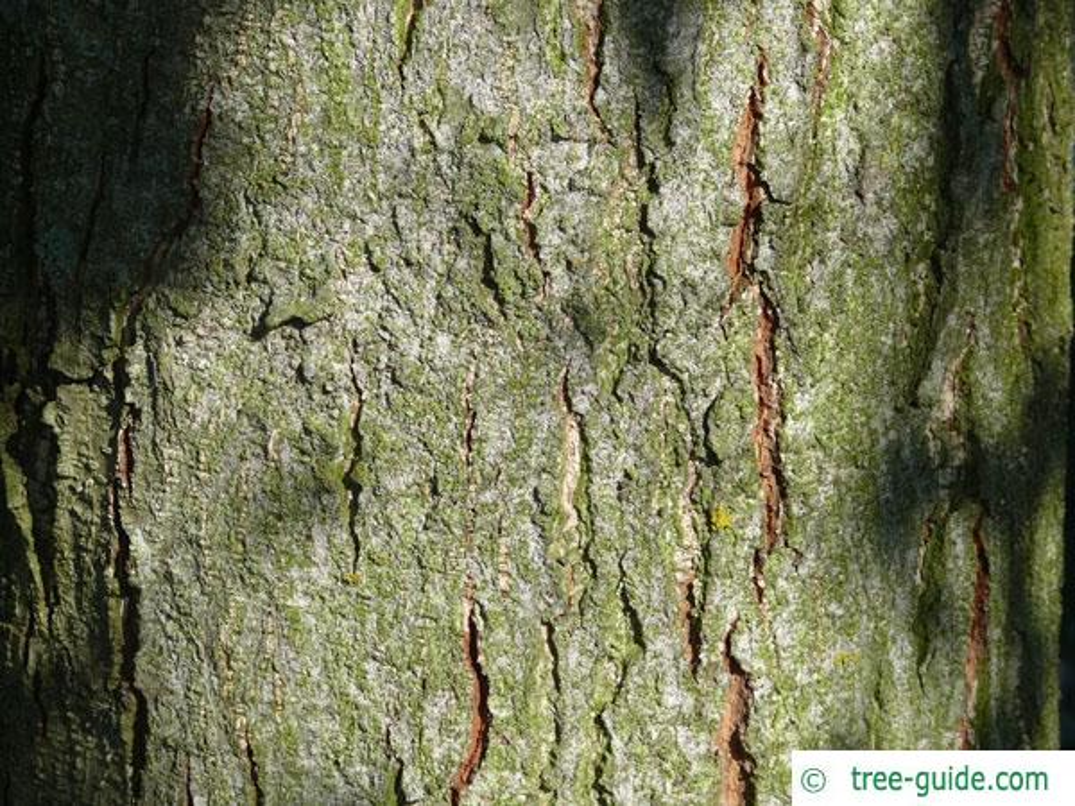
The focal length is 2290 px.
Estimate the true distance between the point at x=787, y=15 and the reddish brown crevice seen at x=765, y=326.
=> about 0.111 meters
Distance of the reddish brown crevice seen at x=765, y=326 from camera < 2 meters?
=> yes
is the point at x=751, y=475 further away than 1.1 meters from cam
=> no
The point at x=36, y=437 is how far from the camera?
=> about 0.842 meters
